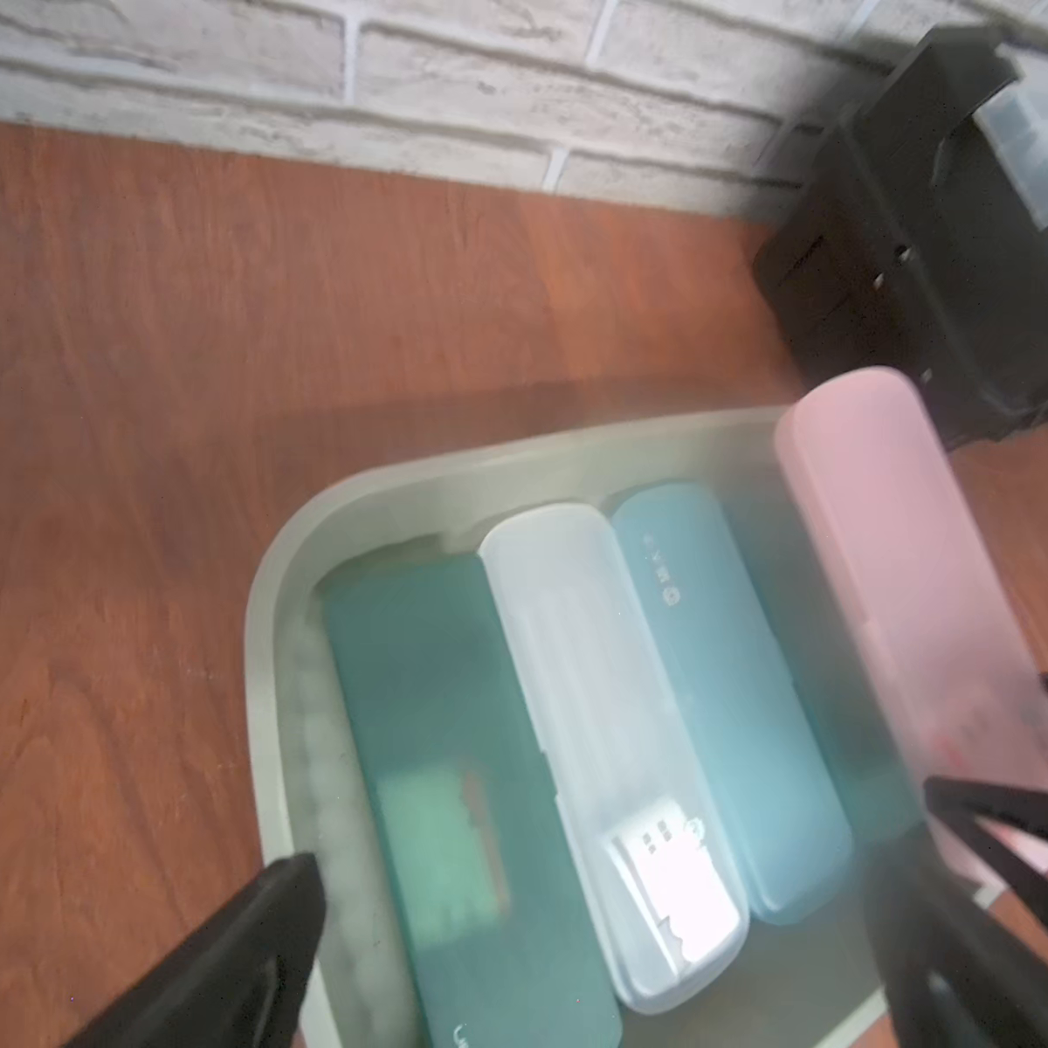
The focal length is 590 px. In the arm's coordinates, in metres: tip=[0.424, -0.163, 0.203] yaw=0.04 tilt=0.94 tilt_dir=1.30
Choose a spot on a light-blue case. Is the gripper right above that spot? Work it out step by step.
Light-blue case: pixel (730, 679)
Spot straight below the gripper: (444, 830)
Gap right in the picture: about 0.145 m
Gap up in the picture: about 0.066 m
Picture right, in the arm's axes = (cos(yaw), sin(yaw)) = (cos(0.04), sin(0.04)) = (0.999, 0.040)
Picture up, in the arm's axes = (-sin(yaw), cos(yaw)) = (-0.040, 0.999)
Move = gap right * picture right + gap up * picture up = 0.145 * (0.999, 0.040) + 0.066 * (-0.040, 0.999) = (0.142, 0.072) m
Target = tip + move = (0.424, -0.163) + (0.142, 0.072) = (0.566, -0.091) m
Distance to move = sqrt(0.142^2 + 0.072^2) = 0.159 m
Lined up (within 0.02 m)? 0.159 >= 0.02, so no
